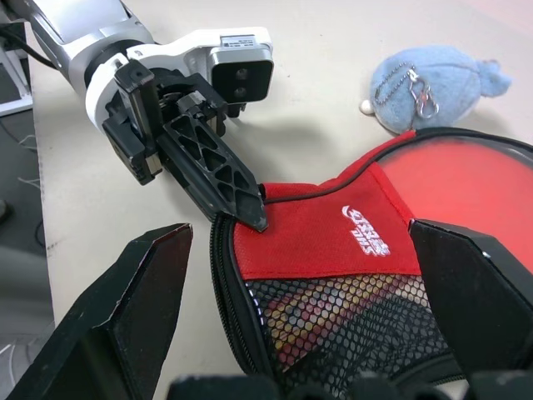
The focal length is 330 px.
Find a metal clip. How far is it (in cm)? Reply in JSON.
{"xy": [421, 97], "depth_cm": 23.0}
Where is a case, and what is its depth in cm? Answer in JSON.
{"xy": [350, 275], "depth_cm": 14.7}
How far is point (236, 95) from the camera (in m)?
0.198
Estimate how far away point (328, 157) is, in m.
0.255
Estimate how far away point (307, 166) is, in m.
0.249
